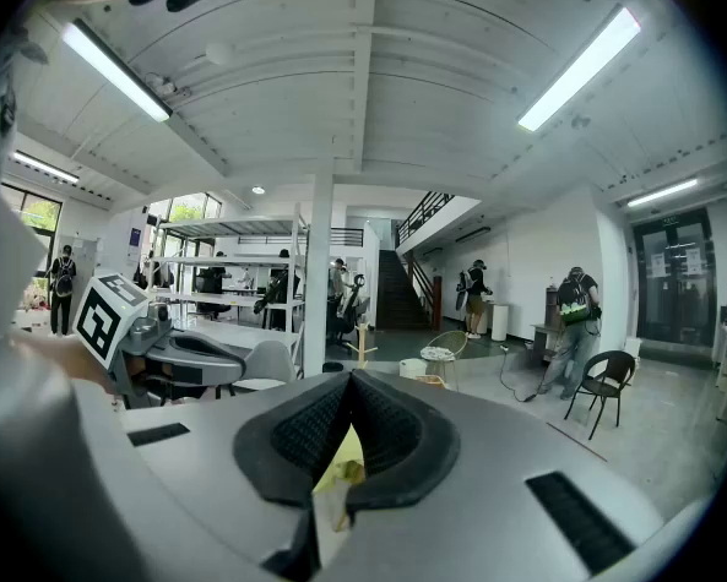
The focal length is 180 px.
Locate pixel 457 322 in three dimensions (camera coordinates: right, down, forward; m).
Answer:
(2.610, 0.904, 4.852)

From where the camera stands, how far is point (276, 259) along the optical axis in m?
1.60

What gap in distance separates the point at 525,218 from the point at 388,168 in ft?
9.34

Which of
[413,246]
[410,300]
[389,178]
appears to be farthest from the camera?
[413,246]

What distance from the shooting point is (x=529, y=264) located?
9.142 feet

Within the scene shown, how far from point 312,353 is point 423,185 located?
2.60m

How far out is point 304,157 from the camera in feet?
6.67

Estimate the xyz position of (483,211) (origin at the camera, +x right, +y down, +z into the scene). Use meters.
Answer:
(2.480, -1.594, 3.246)

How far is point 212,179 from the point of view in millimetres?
1944

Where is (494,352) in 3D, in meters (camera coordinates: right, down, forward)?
(2.067, 0.991, 2.557)

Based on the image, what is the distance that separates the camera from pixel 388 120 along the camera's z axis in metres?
1.43

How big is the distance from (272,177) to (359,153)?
119.5cm

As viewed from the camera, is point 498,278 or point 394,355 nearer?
point 394,355

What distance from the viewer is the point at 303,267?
2073mm

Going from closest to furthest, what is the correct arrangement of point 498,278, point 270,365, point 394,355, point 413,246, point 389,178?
1. point 270,365
2. point 389,178
3. point 394,355
4. point 498,278
5. point 413,246

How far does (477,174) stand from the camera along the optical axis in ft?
7.05

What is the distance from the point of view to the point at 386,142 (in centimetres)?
176.4

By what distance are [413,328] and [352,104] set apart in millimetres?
4178

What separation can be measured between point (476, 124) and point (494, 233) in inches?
117.56

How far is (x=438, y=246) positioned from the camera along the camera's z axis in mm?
5858

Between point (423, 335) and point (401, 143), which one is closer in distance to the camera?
point (401, 143)

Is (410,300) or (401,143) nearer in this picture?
(401,143)

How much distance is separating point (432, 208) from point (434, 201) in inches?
9.53
